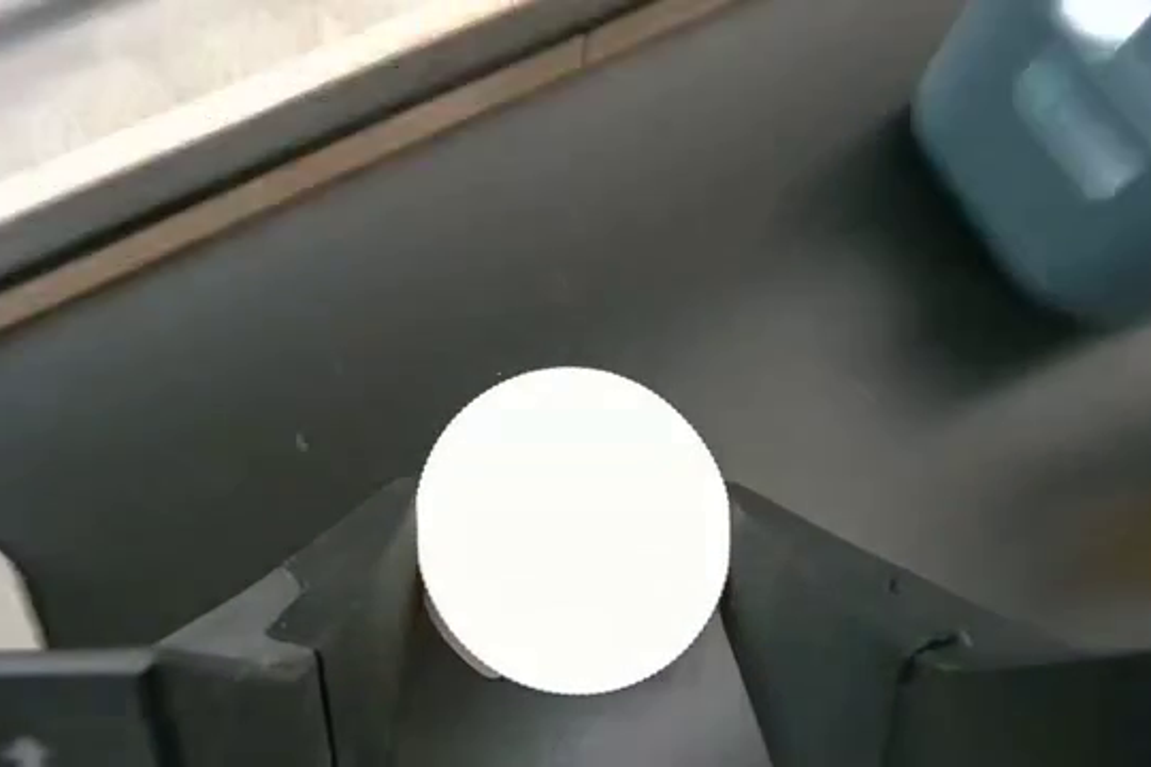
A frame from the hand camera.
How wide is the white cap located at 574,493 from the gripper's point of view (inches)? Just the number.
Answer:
1.6
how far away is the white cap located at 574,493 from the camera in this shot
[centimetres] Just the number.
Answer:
9.3
